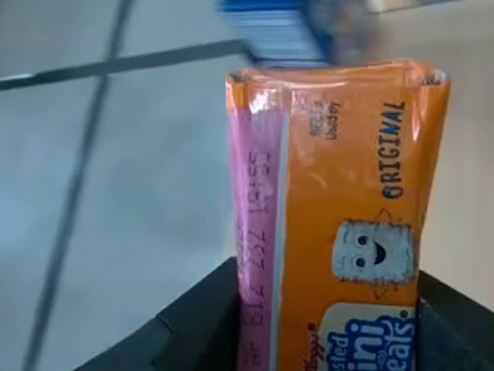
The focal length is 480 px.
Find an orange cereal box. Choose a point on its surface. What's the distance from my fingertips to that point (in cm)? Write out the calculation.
Where the fingertips would meet: pixel (320, 280), depth ≈ 11.0 cm
Orange cereal box: pixel (334, 126), depth ≈ 8.3 cm
Forward = object depth - fingertip depth = 8.3 - 11.0 = -2.7 cm
Right of the fingertips ≈ 0.0 cm
Down from the fingertips ≈ -3.1 cm
Straight-line distance = √(forward² + right² + down²) = √((-2.7)² + 0.0² + (-3.1)²) = 4.1 cm
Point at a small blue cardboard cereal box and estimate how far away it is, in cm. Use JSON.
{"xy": [294, 9], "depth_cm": 22.5}
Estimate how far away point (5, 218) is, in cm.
202.2
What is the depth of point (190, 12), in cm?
195.0
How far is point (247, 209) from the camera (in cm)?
8.5
